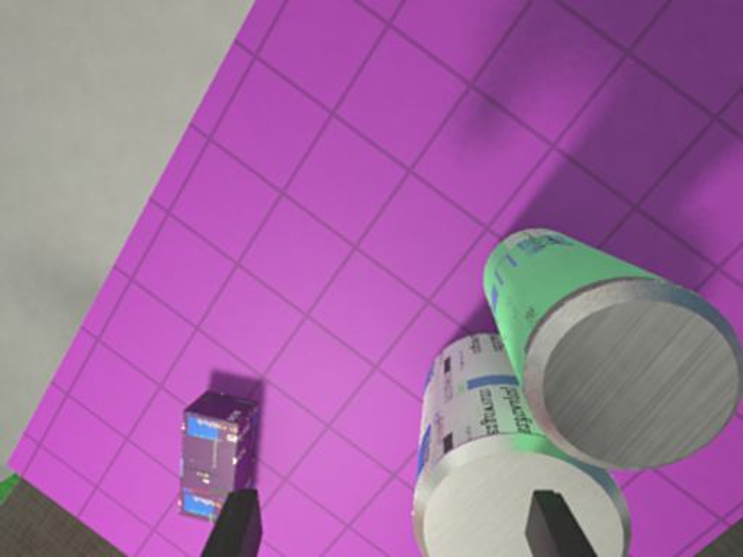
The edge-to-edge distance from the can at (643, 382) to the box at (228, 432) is 15.9 centimetres.
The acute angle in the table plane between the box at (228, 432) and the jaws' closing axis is 82°.
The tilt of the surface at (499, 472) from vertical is 90°.
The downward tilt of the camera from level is 75°.
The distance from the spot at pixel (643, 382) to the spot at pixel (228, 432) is 22.3 centimetres.
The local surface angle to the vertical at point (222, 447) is 90°.
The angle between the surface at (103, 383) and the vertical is 90°.
